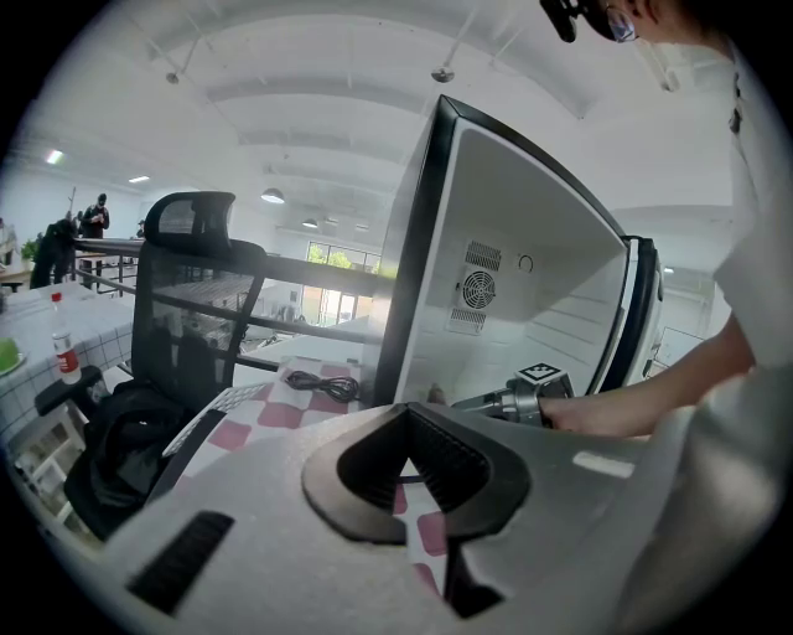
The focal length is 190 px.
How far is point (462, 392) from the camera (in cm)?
45.1
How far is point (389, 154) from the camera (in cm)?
296.7
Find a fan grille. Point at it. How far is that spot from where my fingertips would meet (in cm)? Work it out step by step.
Where the fingertips would meet: at (413, 402), depth: about 11.0 cm
Fan grille: at (480, 285), depth: about 39.3 cm
Forward = object depth - fingertip depth = 39.3 - 11.0 = 28.3 cm
Right of the fingertips: about 16.7 cm
Down from the fingertips: about -12.1 cm
Total distance = sqrt(forward^2 + right^2 + down^2) = sqrt(28.3^2 + 16.7^2 + (-12.1)^2) = 35.0 cm
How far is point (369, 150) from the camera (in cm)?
290.0
